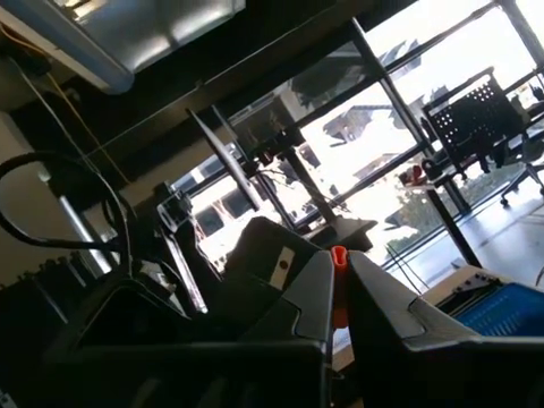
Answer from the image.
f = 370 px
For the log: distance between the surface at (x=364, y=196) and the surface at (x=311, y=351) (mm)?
3466 millimetres
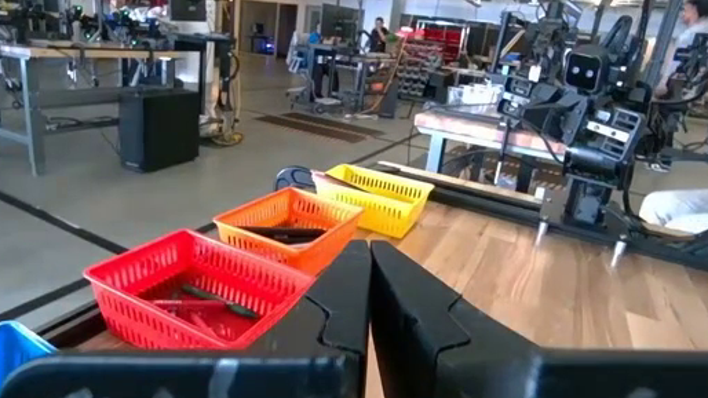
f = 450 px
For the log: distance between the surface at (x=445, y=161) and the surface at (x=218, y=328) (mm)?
1811 millimetres
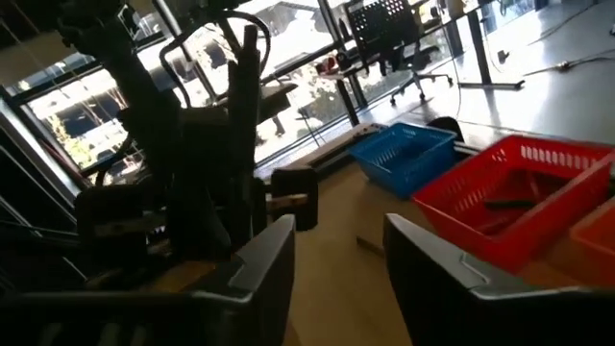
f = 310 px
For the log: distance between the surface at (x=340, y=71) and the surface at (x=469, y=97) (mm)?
1340 millimetres
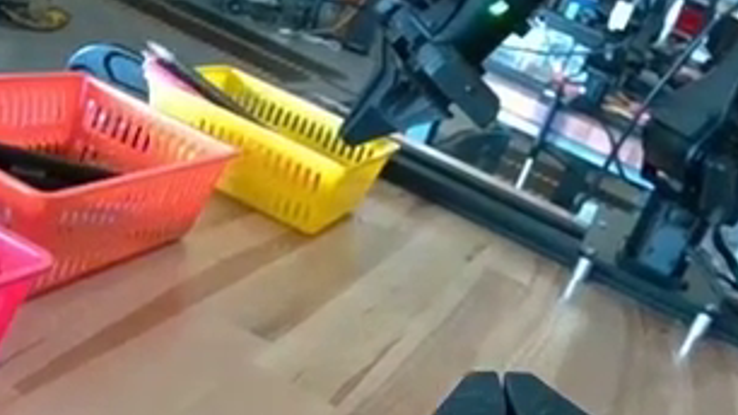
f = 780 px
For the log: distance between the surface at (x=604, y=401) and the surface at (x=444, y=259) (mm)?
173 millimetres
